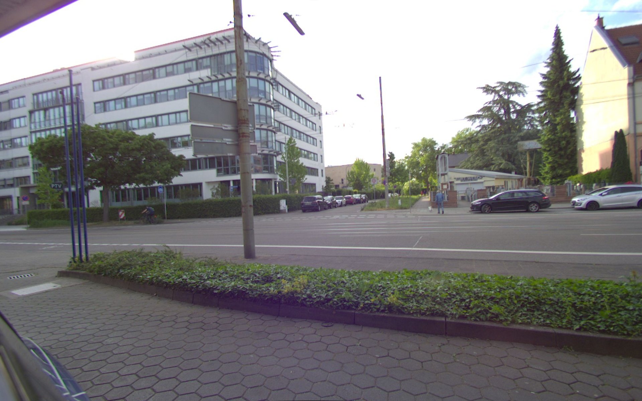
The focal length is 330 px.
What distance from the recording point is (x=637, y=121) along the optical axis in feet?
85.7

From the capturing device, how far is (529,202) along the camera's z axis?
22308 mm

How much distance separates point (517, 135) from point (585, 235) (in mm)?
66874

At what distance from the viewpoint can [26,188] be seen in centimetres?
4985

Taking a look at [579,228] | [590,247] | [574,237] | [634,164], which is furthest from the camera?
[634,164]

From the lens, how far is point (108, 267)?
275 inches

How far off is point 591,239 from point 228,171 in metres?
40.9

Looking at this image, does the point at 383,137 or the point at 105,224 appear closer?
the point at 383,137

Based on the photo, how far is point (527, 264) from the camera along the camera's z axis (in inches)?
276

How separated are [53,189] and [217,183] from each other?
25.9m

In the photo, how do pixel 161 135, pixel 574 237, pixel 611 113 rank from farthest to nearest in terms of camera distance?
pixel 161 135
pixel 611 113
pixel 574 237

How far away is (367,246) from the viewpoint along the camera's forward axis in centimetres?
1125

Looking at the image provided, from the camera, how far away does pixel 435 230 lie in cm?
1408

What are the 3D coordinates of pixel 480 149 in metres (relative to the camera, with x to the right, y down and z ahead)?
(36.08, -10.68, 73.20)

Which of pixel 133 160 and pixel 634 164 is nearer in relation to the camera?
pixel 634 164

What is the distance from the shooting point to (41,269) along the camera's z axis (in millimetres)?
9817

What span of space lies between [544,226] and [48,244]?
2390 centimetres

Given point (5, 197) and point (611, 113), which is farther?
point (5, 197)

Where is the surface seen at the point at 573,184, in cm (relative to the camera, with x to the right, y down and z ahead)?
(2405, -136, 3110)

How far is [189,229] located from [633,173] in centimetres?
3402

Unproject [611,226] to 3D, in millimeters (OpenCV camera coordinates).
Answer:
(10820, 978, 12218)

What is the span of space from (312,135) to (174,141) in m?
29.6

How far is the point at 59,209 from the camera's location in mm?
46440
